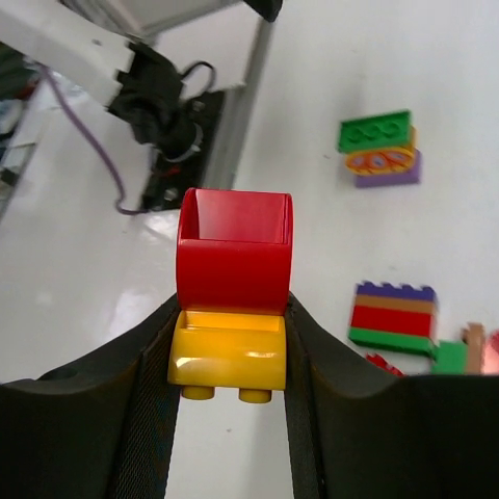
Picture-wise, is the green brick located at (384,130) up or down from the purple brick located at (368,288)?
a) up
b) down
a)
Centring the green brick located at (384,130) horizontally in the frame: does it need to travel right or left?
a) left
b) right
a)
